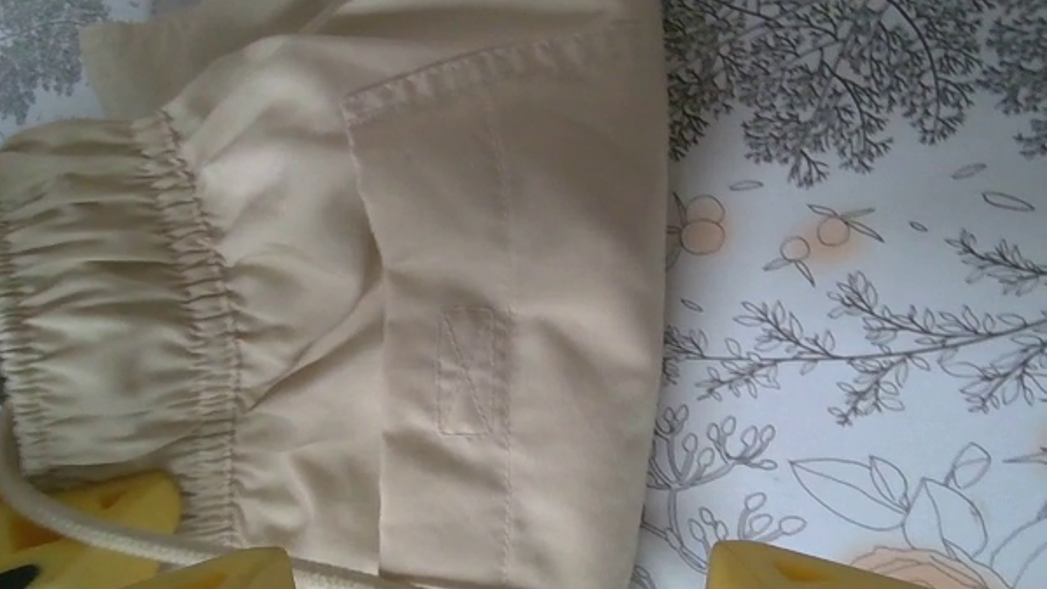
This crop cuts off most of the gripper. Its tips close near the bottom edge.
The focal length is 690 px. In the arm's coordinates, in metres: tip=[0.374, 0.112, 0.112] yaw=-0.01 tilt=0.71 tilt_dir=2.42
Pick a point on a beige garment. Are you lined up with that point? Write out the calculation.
Beige garment: at (345, 291)
Going straight down, the gripper lands at: (702, 453)
Gap right in the picture ≈ -0.060 m
Gap up in the picture ≈ 0.042 m
Picture right, in the arm's axes = (cos(yaw), sin(yaw)) = (cos(-0.01), sin(-0.01)) = (1.000, -0.010)
Picture up, in the arm's axes = (-sin(yaw), cos(yaw)) = (0.010, 1.000)
Move = gap right × picture right + gap up × picture up = -0.060 × (1.000, -0.010) + 0.042 × (0.010, 1.000) = (-0.060, 0.043) m
New position = tip + move = (0.374, 0.112) + (-0.060, 0.043) = (0.314, 0.155) m
Distance to move = √((-0.060)² + 0.043²) = 0.074 m
Lined up (within 0.02 m)? 0.074 ≥ 0.02, so no
